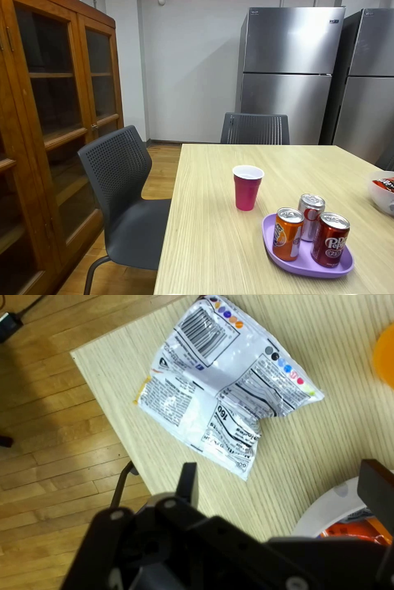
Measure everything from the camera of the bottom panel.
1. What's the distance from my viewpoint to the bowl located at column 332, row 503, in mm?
About 218mm from the camera.
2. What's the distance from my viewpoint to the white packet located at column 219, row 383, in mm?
About 216mm from the camera.
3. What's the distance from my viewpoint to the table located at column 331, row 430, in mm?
About 262mm from the camera.
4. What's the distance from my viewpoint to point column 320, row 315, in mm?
About 229mm from the camera.
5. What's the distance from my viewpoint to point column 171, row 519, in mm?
About 103mm from the camera.
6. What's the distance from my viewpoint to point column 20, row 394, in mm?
About 1118mm from the camera.
